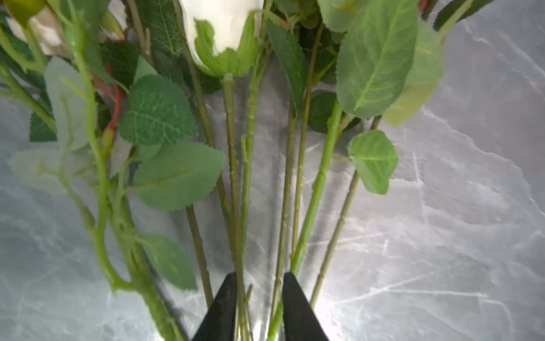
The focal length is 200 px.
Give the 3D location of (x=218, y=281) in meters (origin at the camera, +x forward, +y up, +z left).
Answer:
(0.125, -0.066, 0.035)

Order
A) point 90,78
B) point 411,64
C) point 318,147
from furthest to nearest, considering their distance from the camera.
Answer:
point 318,147 > point 411,64 > point 90,78

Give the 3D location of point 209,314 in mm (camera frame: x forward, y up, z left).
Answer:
(66, -46, 22)

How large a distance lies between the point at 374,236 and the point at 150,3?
0.209 m

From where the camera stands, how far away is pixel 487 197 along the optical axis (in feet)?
0.559

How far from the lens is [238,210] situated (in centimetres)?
12.0

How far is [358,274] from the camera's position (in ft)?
0.472

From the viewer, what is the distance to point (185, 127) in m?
0.077

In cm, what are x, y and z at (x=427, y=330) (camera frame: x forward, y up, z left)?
(15.1, -10.9, -11.3)

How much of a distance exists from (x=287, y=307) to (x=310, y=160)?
0.301ft

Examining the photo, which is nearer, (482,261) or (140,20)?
(140,20)

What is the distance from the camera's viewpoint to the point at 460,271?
16.0 centimetres

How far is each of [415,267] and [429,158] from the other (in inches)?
3.09

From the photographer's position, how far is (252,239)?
131mm

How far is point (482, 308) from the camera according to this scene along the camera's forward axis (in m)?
0.161

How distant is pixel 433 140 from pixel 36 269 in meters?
0.280

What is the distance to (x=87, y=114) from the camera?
0.079 meters

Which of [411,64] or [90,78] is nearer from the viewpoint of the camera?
[90,78]

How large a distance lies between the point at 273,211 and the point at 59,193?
0.130m

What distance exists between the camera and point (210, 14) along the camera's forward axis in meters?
0.088

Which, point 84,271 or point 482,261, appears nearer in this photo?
point 84,271

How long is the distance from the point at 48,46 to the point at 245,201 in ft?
0.416

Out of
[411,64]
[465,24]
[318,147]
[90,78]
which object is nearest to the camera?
[90,78]
